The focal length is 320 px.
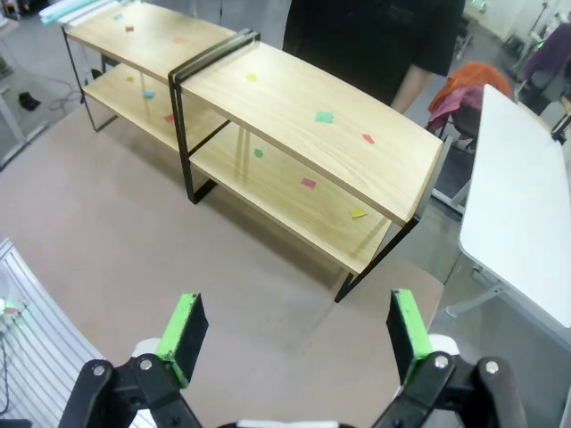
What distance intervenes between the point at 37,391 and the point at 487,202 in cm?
143.4

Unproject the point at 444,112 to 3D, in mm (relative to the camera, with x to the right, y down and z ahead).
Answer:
(1087, -735, 1929)

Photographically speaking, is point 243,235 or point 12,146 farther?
point 12,146

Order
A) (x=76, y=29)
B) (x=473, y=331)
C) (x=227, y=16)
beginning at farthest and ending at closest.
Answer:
1. (x=227, y=16)
2. (x=473, y=331)
3. (x=76, y=29)

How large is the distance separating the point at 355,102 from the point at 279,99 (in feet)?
0.41

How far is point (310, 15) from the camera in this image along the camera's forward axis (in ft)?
2.73

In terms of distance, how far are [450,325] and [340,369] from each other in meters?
1.23

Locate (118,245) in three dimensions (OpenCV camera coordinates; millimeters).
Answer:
(-378, 57, 660)

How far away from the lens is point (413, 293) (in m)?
0.71

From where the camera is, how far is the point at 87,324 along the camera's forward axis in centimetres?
56.2

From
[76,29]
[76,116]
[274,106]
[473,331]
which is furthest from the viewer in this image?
[473,331]

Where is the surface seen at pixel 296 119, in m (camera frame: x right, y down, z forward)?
(0.016, -0.147, 0.451)

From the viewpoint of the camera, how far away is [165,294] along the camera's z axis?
2.060 ft

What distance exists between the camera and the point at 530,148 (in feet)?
3.78

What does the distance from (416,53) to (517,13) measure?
4809 mm

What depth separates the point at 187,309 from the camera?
11.9cm

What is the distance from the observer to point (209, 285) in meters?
0.65

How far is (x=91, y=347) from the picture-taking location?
2.099 feet

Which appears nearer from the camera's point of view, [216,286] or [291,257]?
[216,286]

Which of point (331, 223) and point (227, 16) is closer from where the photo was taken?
point (331, 223)

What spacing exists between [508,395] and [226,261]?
0.65 meters

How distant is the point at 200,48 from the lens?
1.685 ft

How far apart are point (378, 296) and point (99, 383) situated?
0.69m
